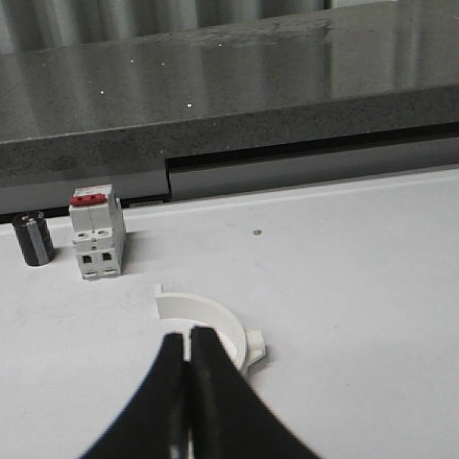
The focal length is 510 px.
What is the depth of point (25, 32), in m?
1.060
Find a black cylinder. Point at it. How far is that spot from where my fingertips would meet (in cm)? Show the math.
Where the fingertips would meet: at (198, 371), depth ≈ 11.7 cm
Black cylinder: at (29, 225), depth ≈ 47.2 cm
Ahead = object depth − fingertip depth = 47.2 − 11.7 = 35.5 cm
Right of the fingertips ≈ -14.6 cm
Down from the fingertips ≈ -3.6 cm
Total distance = √(ahead² + right² + down²) = √(35.5² + (-14.6)² + (-3.6)²) = 38.6 cm
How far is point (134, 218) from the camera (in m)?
0.551
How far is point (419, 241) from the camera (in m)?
0.448
